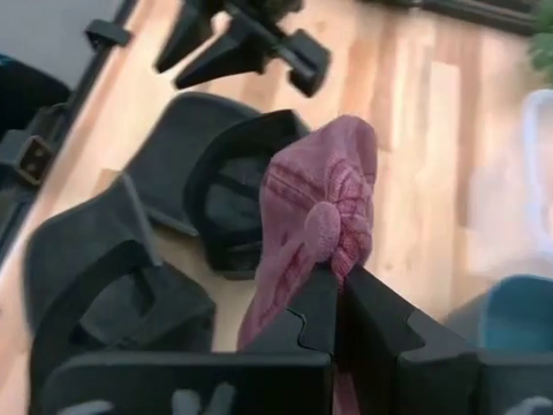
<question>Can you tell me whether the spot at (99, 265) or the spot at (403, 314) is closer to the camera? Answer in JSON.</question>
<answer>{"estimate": "spot at (403, 314)"}</answer>
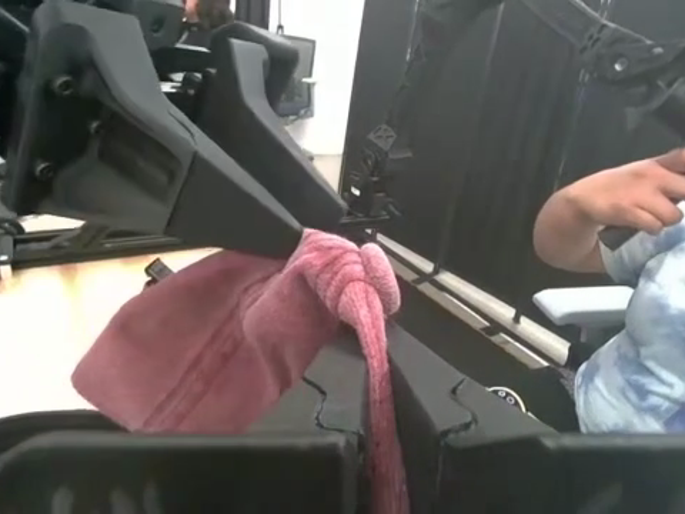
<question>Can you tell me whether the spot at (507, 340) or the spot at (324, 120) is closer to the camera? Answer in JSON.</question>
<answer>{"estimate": "spot at (507, 340)"}</answer>
